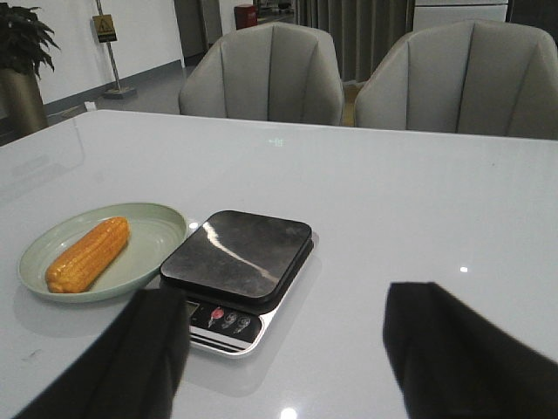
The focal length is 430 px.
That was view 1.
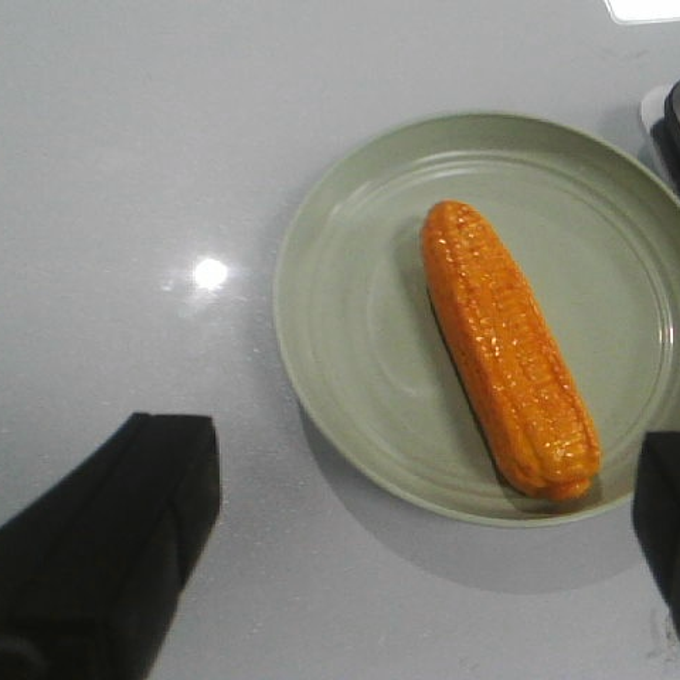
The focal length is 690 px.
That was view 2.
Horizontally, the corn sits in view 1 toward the left.
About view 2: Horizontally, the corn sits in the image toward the right.
